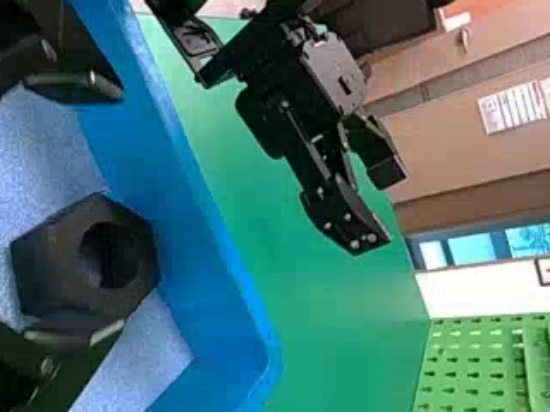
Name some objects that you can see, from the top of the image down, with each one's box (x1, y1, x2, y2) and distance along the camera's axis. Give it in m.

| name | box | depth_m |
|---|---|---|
| blue plastic bin | [72, 0, 280, 412] | 0.316 |
| black hexagonal nut | [10, 194, 158, 318] | 0.319 |
| green pegboard | [414, 316, 529, 412] | 0.887 |

